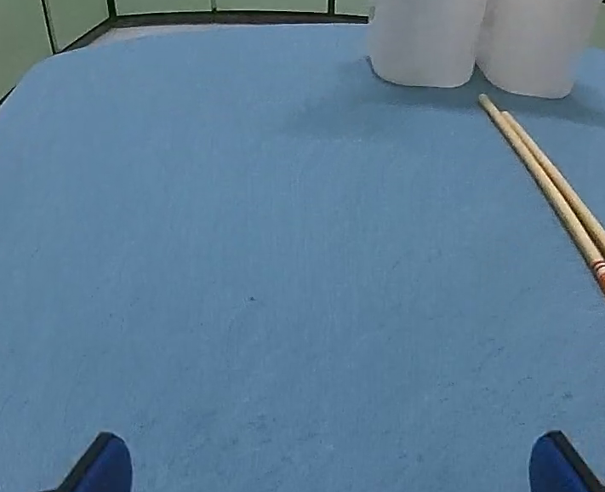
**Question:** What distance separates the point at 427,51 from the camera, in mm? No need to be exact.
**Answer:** 295 mm.

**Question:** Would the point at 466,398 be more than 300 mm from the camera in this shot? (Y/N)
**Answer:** N.

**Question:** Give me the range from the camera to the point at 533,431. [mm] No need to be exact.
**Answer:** 140 mm.

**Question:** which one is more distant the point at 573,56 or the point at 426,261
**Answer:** The point at 573,56.

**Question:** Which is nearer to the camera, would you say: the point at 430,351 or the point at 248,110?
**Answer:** The point at 430,351.

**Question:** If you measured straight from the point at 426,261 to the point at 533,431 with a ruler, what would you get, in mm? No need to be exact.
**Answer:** 78 mm.

